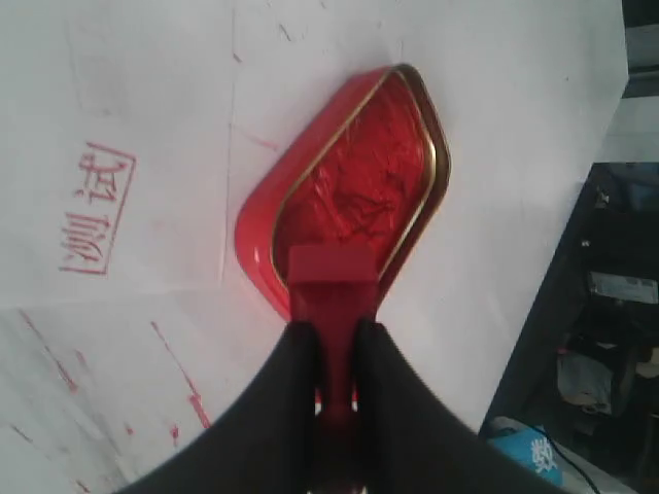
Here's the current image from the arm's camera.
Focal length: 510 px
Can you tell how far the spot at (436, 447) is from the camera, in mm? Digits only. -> 69
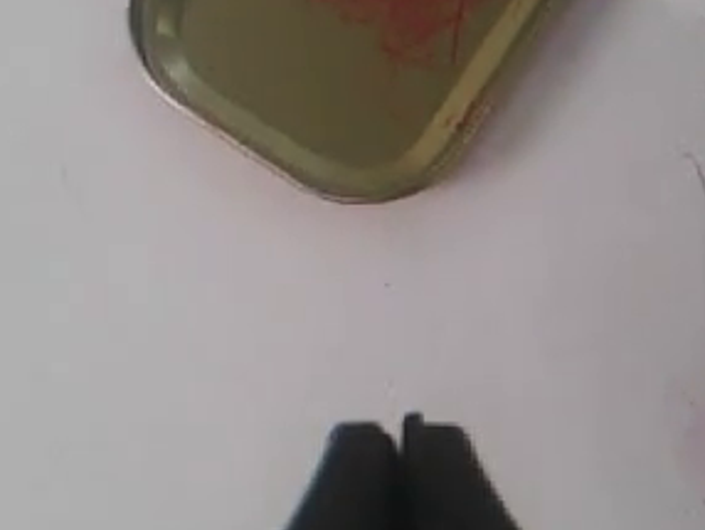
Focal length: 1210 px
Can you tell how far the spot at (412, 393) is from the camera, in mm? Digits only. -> 266
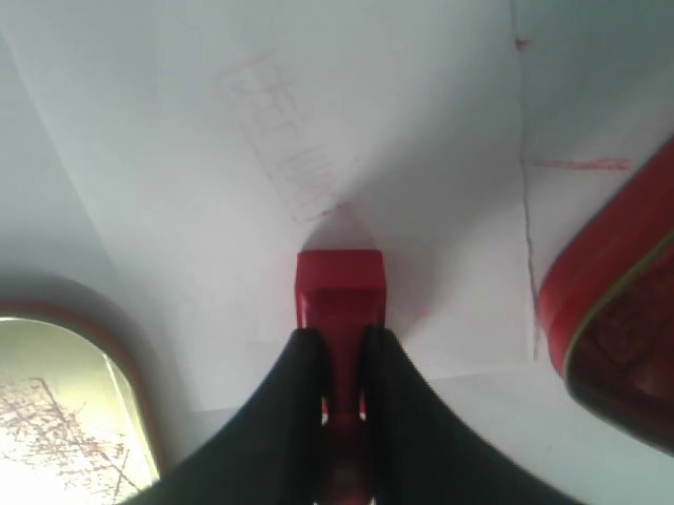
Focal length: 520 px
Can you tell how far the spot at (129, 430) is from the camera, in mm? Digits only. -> 160
